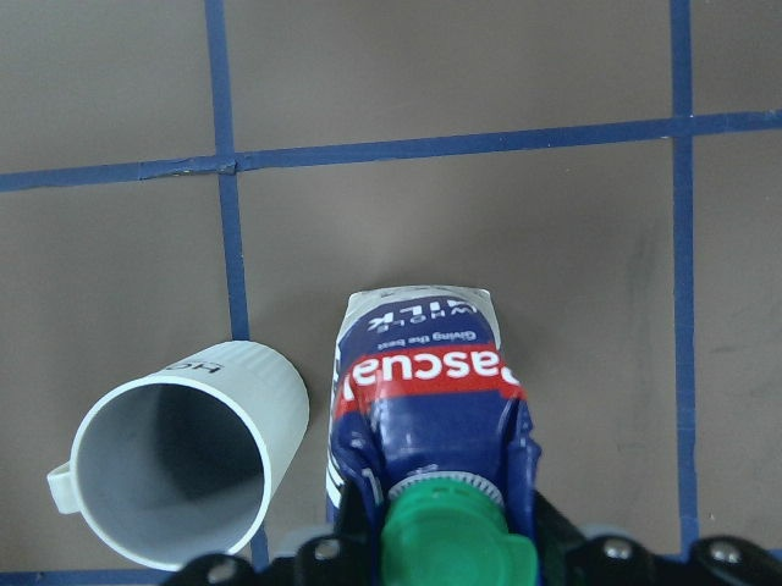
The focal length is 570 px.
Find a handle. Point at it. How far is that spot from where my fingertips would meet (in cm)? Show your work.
Where the fingertips would meet: at (435, 497), depth ≈ 16.0 cm
Handle: at (61, 479), depth ≈ 24.4 cm
Ahead = object depth − fingertip depth = 24.4 − 16.0 = 8.4 cm
Right of the fingertips ≈ -15.5 cm
Down from the fingertips ≈ 2.3 cm
Straight-line distance = √(ahead² + right² + down²) = √(8.4² + (-15.5)² + 2.3²) = 17.8 cm
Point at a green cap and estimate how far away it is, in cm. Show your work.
Pixel: (444, 536)
Edge pixels: (383, 532), (507, 532)
Span in the image = 507 − 383 = 124 px
Physical span ≈ 2.7 cm
Depth = focal length × physical span ÷ span in the image = 570 × 2.7 ÷ 124 = 12.4 cm
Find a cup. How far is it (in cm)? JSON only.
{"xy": [175, 469], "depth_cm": 29.6}
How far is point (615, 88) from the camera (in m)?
0.29
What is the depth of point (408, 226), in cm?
30.8
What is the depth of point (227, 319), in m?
0.32
